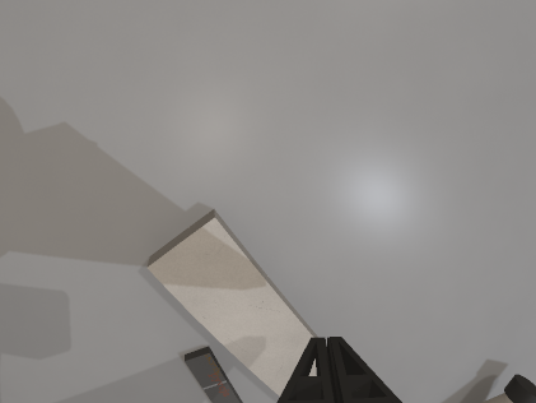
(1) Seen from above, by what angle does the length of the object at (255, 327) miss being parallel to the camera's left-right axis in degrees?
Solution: 56°.
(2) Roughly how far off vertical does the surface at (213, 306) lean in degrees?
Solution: 90°.
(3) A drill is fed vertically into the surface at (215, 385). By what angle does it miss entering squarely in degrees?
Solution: 0°.
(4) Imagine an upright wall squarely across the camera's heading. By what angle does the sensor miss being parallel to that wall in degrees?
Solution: 70°.
